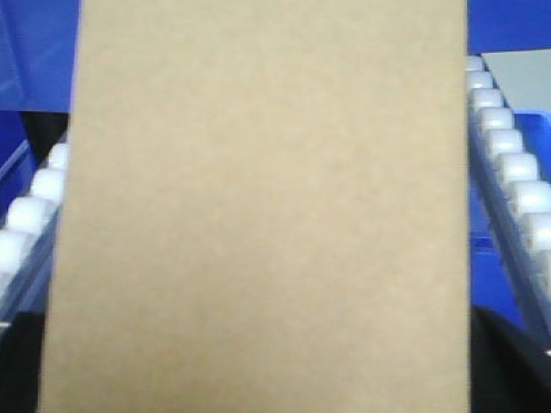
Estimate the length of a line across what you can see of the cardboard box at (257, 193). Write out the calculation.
True span ≈ 5.0 cm
Opposite edges: (67, 193), (466, 193)
Apparent span = 466 - 67 = 399 px
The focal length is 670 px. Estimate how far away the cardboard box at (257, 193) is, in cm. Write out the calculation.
Distance = focal length · true span / apparent span = 670 · 5.0 / 399 = 8.4 cm
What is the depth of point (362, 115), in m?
0.085
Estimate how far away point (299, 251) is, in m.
0.083
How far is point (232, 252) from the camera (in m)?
0.083
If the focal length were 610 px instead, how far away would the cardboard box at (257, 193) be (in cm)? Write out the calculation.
Distance = focal length · true span / apparent span = 610 · 5.0 / 399 = 7.6 cm
